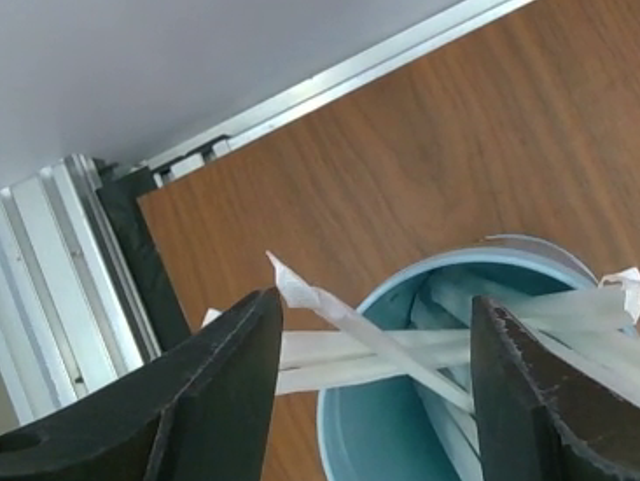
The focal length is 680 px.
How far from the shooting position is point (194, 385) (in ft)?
0.325

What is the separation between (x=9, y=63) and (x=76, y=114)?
7.1 centimetres

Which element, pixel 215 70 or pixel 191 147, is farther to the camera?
pixel 191 147

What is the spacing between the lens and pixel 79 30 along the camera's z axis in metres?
0.291

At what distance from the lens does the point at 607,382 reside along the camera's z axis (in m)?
0.159

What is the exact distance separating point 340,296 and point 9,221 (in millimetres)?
212

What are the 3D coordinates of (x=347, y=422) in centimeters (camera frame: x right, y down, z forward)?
(0.9, 6.0, 23.0)

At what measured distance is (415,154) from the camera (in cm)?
36.1

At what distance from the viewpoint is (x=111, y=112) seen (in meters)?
0.381

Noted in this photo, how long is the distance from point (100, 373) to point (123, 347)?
0.071ft

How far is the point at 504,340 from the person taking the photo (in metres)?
0.115

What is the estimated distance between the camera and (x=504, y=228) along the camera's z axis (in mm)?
346

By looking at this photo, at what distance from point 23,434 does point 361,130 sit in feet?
0.994

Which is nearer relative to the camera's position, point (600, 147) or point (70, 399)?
point (600, 147)

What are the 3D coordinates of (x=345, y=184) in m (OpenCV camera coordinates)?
(0.014, -0.031, 0.373)

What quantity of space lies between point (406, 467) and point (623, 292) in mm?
131

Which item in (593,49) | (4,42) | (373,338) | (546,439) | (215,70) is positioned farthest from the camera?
(215,70)

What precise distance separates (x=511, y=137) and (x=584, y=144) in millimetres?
38

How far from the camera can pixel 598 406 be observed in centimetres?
8.7

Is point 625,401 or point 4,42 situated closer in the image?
point 625,401

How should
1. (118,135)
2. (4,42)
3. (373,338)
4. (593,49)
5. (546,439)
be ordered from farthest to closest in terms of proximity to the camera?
(118,135), (593,49), (4,42), (373,338), (546,439)

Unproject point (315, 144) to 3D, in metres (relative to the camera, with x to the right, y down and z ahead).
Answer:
(-0.002, -0.053, 0.378)

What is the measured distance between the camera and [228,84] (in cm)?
39.7
